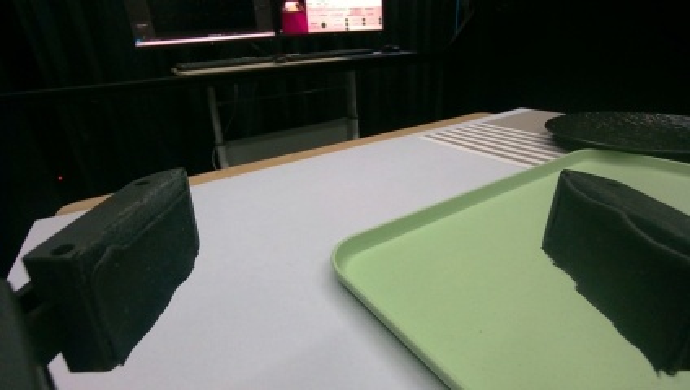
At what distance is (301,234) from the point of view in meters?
0.31

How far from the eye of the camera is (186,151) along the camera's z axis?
67.49 inches

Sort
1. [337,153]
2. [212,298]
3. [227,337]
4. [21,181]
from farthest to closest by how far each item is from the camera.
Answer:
1. [21,181]
2. [337,153]
3. [212,298]
4. [227,337]

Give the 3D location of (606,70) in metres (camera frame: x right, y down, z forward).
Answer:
(0.575, -0.275, 0.772)

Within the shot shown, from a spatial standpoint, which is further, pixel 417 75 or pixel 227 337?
pixel 417 75

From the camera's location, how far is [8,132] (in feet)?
3.58

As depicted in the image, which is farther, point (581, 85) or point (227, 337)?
point (581, 85)

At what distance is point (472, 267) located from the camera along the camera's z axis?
247mm

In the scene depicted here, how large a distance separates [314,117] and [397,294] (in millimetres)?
1748

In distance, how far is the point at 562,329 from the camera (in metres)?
0.19

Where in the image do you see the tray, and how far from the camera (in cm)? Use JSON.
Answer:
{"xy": [489, 275], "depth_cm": 23.7}

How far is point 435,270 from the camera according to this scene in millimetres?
247

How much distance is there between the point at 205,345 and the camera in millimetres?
198

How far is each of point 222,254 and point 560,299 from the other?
9.55 inches

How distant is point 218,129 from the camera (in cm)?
165.2

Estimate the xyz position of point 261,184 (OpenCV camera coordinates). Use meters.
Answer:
(-0.101, -0.013, 0.424)

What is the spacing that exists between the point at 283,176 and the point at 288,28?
1.05 metres

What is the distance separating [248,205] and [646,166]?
17.14 inches
